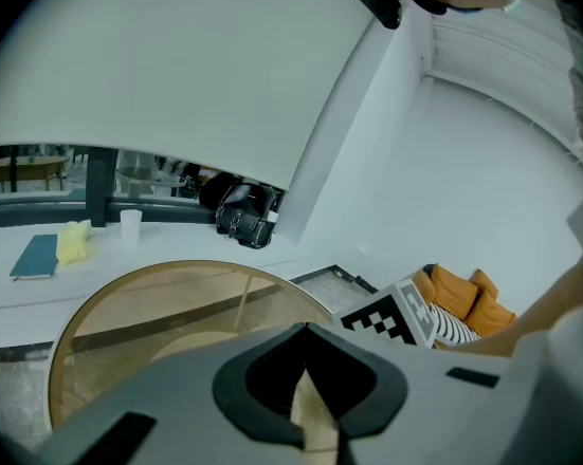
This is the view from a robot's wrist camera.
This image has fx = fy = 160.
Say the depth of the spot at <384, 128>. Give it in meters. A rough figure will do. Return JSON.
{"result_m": 1.03}
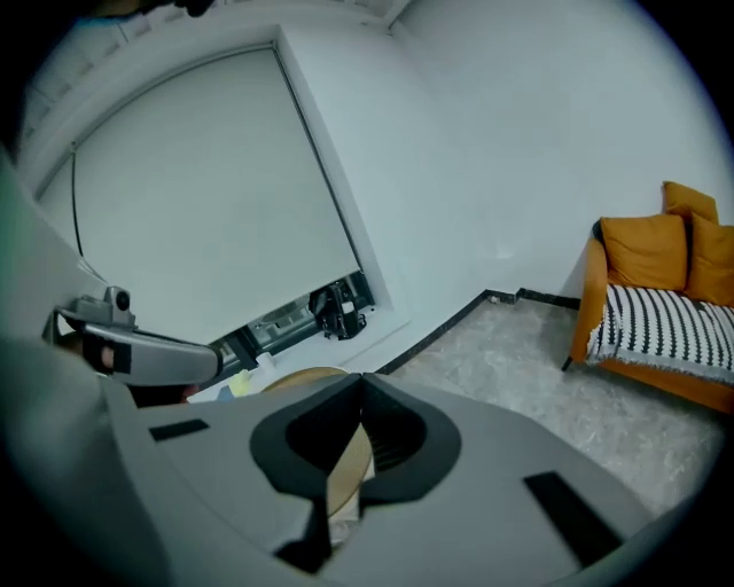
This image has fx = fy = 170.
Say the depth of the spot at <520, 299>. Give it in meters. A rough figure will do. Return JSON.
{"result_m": 1.17}
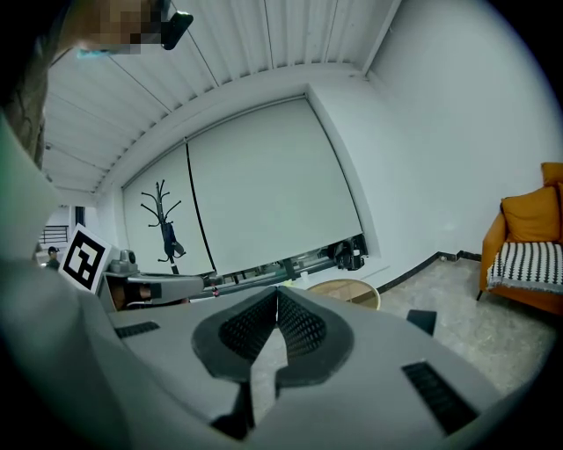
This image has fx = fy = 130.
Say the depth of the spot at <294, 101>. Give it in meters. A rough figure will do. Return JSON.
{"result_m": 1.38}
